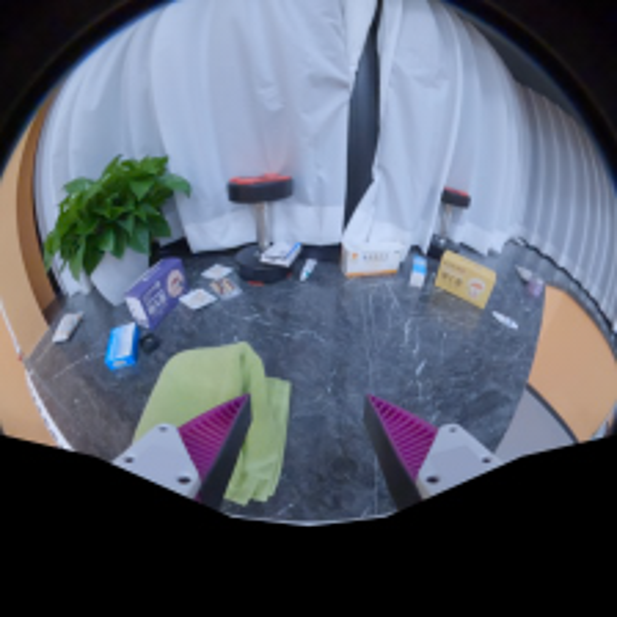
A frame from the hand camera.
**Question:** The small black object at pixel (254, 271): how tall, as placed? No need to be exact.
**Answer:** approx. 52 millimetres

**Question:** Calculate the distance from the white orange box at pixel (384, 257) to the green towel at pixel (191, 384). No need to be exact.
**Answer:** approx. 571 millimetres

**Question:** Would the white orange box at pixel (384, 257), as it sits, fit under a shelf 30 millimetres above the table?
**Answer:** no

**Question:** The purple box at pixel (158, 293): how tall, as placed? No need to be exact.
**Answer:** approx. 93 millimetres

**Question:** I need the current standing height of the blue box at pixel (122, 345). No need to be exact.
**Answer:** approx. 27 millimetres

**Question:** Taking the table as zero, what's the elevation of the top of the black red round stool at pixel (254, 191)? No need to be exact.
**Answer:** approx. 260 millimetres

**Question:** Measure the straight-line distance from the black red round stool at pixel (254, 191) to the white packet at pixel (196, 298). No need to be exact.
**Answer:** approx. 293 millimetres

